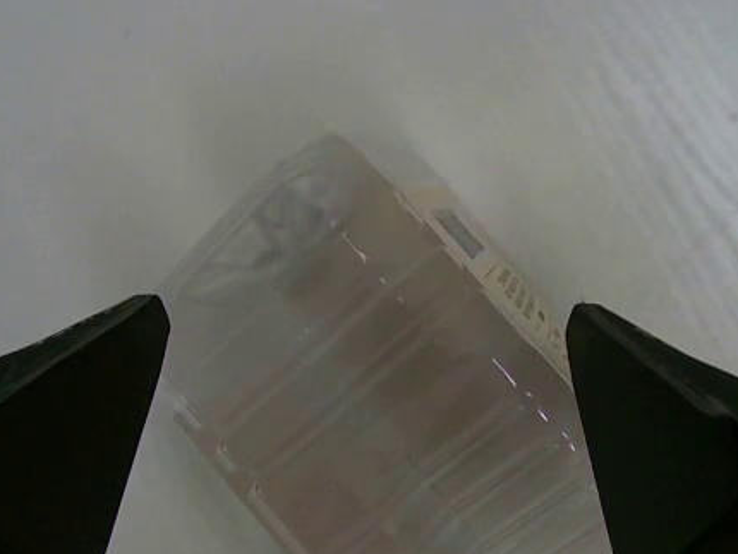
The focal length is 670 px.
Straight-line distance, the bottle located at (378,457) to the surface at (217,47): 15.0 cm.
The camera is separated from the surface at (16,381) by 9.6 cm.
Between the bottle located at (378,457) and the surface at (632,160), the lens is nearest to the surface at (632,160).
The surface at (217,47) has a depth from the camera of 22.8 cm.
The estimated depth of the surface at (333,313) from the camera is 22.6 cm.
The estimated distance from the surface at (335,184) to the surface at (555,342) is 8.7 cm.
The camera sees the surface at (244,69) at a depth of 22.7 cm.
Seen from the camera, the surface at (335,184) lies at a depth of 22.2 cm.
